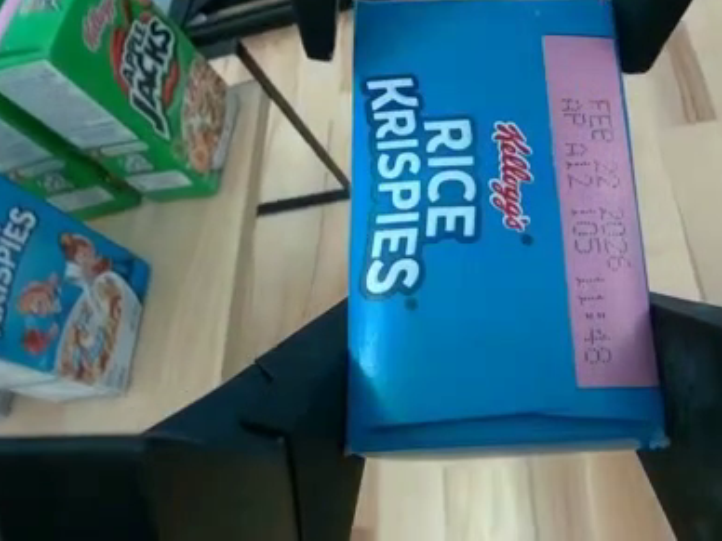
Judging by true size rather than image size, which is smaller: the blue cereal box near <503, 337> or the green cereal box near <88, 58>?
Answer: blue cereal box
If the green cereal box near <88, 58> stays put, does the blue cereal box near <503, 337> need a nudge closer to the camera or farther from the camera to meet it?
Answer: farther
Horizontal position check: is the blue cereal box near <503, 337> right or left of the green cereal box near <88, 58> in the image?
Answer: right
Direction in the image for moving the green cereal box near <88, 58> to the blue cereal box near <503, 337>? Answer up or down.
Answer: down
